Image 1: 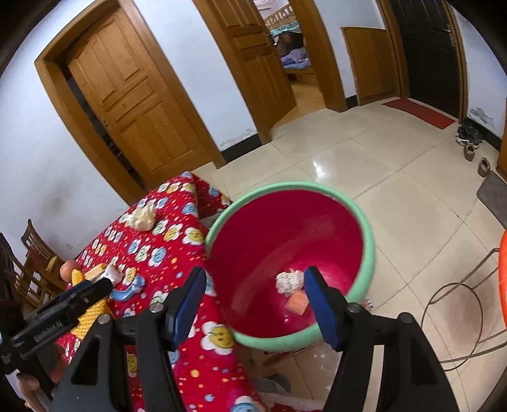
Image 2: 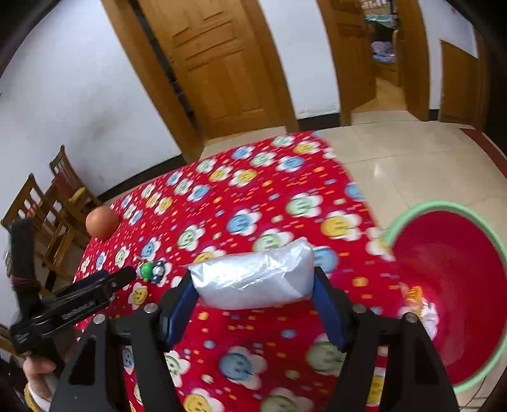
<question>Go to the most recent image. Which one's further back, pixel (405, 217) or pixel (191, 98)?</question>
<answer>pixel (191, 98)</answer>
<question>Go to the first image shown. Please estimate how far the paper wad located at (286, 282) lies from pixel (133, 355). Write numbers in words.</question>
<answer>thirty-four centimetres</answer>
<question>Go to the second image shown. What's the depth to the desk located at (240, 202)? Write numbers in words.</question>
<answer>twenty-five centimetres</answer>
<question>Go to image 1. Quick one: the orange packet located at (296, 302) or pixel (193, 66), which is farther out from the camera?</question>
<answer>pixel (193, 66)</answer>
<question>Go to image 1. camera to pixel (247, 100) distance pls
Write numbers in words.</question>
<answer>one hundred thirty-one centimetres</answer>
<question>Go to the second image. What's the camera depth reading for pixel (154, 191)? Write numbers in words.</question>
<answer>thirty-six centimetres</answer>
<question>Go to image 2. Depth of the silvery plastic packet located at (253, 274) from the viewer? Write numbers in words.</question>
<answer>ten centimetres</answer>
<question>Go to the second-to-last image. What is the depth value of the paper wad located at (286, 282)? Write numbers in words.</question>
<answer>forty-two centimetres</answer>
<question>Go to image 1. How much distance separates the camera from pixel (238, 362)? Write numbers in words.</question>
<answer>fifteen centimetres</answer>
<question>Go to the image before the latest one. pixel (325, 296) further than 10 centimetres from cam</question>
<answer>no</answer>
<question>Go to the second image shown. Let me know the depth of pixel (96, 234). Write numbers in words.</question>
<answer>thirty centimetres</answer>
